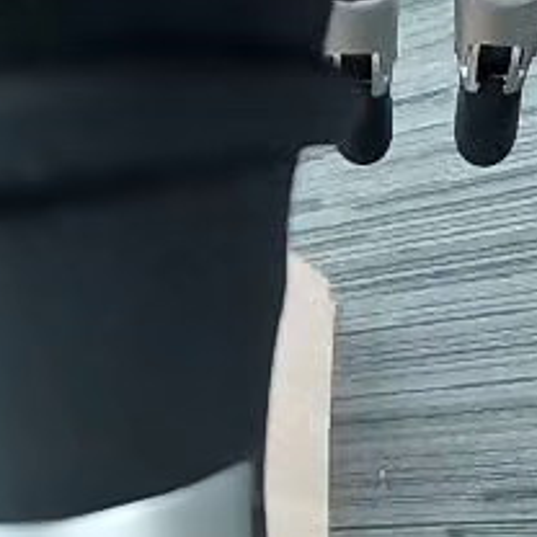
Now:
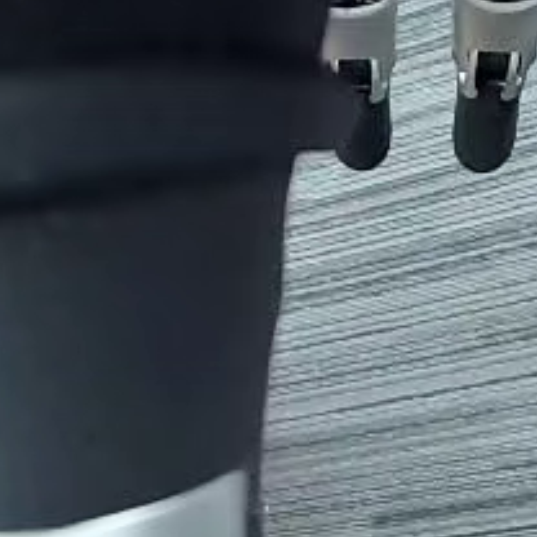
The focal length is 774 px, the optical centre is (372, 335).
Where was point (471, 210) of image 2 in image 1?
out of view
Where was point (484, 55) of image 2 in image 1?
on the gripper
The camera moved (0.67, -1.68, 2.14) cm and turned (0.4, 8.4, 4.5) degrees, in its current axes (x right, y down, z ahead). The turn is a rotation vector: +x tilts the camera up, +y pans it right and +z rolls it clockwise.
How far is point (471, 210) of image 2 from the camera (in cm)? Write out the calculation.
In image 1: out of view, so can't triangulate
Depth by eye ≈ 65.8 cm
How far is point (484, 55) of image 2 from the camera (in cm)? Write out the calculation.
In image 1: it moves with the camera, so can't triangulate
Depth by eye ≈ 16.4 cm
